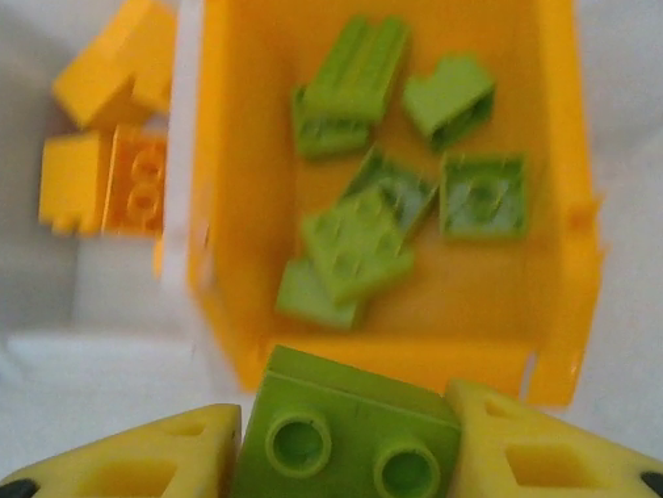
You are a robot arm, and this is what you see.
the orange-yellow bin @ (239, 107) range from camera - 0.181 meters
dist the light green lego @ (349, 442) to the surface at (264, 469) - 0.013 meters
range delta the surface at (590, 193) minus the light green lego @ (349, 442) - 0.062 meters
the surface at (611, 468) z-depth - 0.065 meters
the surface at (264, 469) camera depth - 0.077 meters
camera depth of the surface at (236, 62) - 0.179 meters
